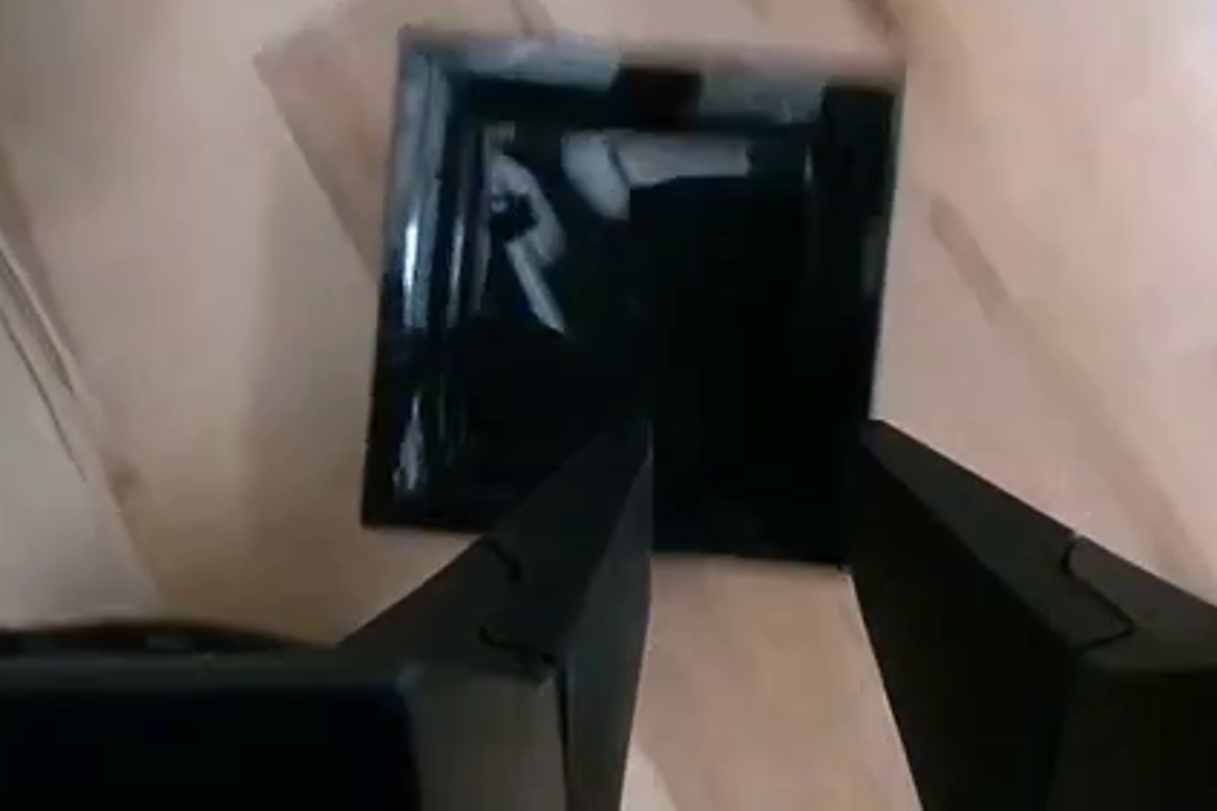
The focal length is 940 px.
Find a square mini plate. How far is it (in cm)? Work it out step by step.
Location: (637, 202)
Opposite edges: (382, 275), (878, 320)
Size in the image = sqrt((878 - 382)^2 + (320 - 275)^2) = 498 px
Real size: about 7.0 cm
Distance = focal length * real size / size in the image = 940 * 7.0 / 498 = 13.2 cm
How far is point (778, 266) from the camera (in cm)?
13.0
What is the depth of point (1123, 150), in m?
0.13
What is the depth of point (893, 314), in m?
0.13
